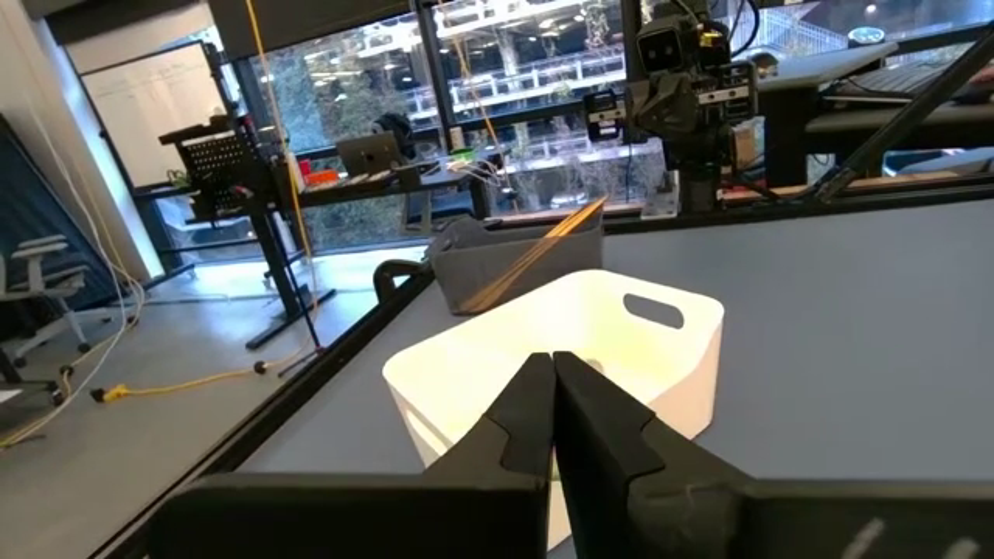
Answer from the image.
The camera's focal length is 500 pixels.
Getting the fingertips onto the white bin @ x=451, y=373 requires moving 47 millimeters to the left, 127 millimeters down and 221 millimeters forward.
